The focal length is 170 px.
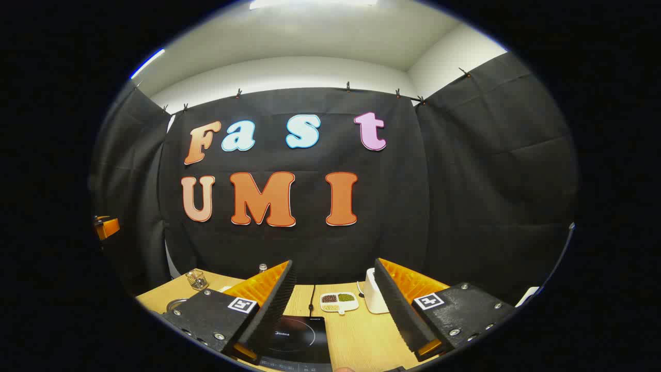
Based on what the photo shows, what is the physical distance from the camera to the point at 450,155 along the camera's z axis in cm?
72.5

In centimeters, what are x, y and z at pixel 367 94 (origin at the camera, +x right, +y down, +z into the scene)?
(24.3, -72.1, 91.1)

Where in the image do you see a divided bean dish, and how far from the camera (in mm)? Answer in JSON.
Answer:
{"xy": [339, 301], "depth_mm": 544}

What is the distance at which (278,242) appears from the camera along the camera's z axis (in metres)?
0.791

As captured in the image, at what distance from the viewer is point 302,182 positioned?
0.818 metres

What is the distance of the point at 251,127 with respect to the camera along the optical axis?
0.816m

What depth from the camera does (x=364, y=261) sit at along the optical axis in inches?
32.51

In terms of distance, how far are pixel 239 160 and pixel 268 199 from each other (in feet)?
0.992

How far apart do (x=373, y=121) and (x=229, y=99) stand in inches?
39.66

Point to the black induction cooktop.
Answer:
(299, 338)

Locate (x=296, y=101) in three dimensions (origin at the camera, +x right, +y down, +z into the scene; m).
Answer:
(-0.214, -0.618, 0.857)

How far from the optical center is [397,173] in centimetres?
87.5

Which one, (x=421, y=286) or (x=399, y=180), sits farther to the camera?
(x=399, y=180)

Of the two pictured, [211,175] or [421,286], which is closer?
[421,286]

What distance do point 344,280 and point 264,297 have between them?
0.891m

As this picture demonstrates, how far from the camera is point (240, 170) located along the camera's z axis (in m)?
0.794

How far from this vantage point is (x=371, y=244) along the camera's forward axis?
0.837 m

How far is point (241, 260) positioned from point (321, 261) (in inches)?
18.56
